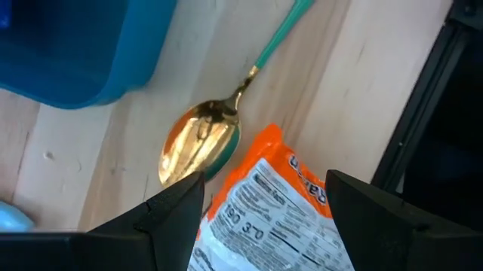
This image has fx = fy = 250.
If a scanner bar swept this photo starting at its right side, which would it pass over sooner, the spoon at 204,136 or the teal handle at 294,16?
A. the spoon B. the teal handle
B
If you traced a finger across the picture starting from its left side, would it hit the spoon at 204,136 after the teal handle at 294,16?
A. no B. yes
A
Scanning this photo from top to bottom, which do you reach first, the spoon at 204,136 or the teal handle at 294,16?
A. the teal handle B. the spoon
A
